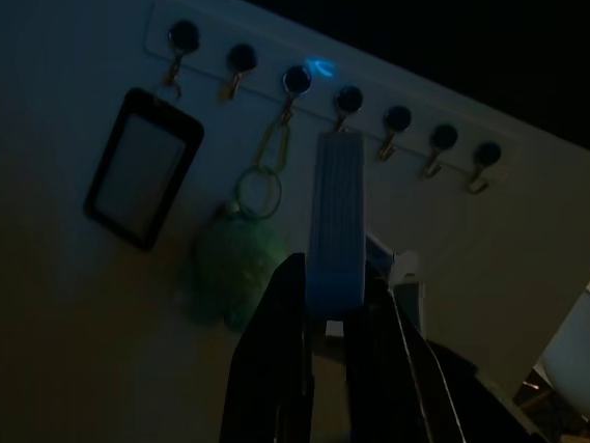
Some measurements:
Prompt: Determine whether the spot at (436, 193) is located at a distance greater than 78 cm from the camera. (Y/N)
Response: N.

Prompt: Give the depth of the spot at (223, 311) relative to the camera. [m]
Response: Around 0.306 m.

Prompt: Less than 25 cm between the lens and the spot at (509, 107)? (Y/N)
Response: N.

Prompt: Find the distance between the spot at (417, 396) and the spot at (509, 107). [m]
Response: 0.317 m or so.

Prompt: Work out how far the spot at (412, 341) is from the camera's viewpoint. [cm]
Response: Approximately 7.9 cm.

